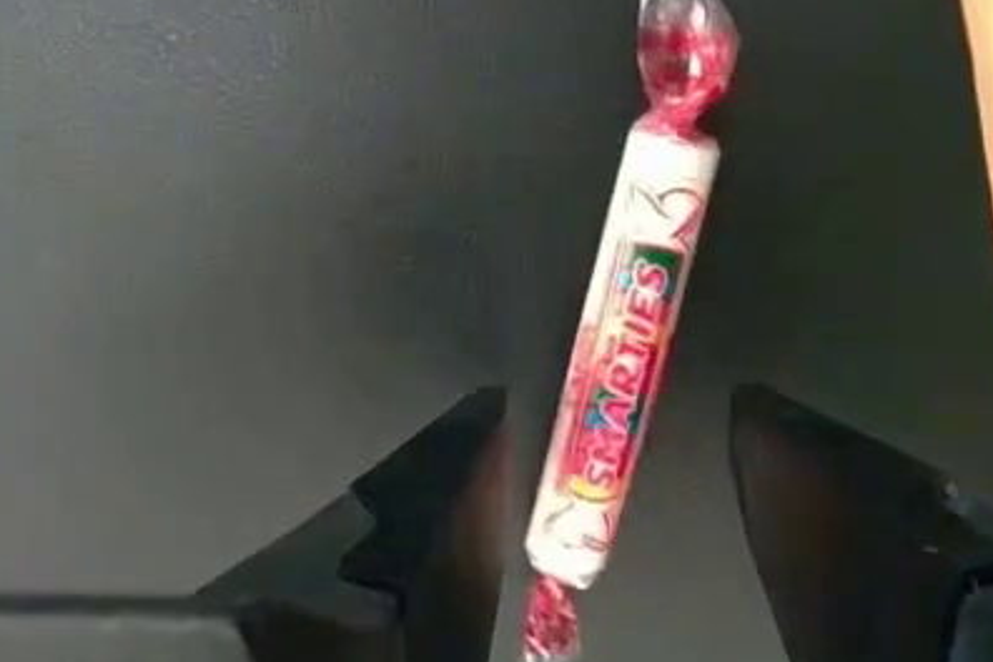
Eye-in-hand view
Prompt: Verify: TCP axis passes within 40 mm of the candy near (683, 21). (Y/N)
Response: N

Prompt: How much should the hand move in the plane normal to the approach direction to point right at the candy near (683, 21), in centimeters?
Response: 0.9 cm right / 5.2 cm up

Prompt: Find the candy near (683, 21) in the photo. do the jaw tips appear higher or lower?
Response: lower

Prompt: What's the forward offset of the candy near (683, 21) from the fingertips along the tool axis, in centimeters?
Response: 1.8 cm

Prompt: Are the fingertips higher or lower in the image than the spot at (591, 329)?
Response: lower

